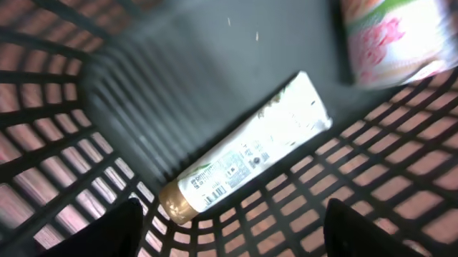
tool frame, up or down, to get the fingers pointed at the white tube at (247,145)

down

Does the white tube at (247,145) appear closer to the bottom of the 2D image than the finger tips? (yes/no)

no

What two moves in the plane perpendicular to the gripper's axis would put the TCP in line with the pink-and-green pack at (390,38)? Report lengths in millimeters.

143 millimeters right, 55 millimeters up

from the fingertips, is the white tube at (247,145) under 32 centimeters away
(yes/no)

yes

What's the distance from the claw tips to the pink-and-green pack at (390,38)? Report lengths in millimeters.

about 213 millimeters

